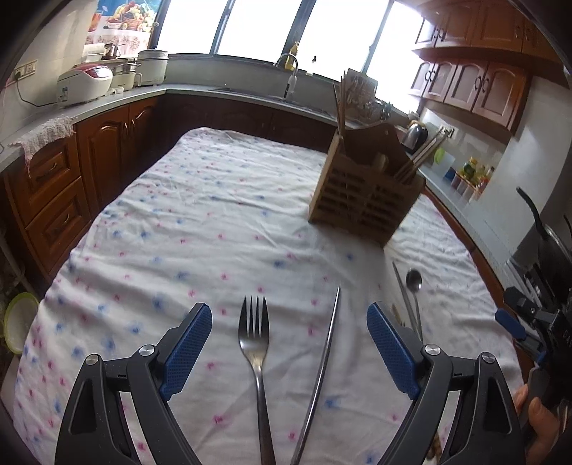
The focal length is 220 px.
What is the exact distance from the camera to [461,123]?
1085 millimetres

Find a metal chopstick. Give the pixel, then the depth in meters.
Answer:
[321,372], 0.174 meters

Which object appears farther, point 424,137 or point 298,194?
point 424,137

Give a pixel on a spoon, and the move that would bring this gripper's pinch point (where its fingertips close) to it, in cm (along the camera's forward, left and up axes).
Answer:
(413, 285), offset (16.3, -18.9, -2.7)

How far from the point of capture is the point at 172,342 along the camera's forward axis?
0.073 m

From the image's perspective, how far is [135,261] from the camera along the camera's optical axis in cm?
19.7

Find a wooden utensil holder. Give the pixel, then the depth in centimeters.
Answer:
(364,192), 30.2 centimeters

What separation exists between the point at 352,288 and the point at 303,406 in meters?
0.155

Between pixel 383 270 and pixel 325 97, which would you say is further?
pixel 325 97

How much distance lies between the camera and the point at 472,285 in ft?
1.195

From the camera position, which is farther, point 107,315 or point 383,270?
point 383,270

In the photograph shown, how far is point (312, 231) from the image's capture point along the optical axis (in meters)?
0.325

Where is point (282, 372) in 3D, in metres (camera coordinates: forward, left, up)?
(0.166, 0.006, -0.109)

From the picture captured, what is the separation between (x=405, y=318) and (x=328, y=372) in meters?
0.139

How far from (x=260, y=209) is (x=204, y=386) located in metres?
0.253

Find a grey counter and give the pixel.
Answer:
[117, 96]

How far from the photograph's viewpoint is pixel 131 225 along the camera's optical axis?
0.228m

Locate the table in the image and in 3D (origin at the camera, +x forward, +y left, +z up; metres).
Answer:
[200,222], at (0.270, 0.116, 0.030)

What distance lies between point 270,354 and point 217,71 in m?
2.012

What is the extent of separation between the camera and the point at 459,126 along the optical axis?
1109 millimetres

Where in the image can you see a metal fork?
(255, 343)

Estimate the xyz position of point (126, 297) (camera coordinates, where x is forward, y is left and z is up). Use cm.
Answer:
(16.5, 15.6, -5.0)

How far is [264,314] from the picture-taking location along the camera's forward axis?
196 mm
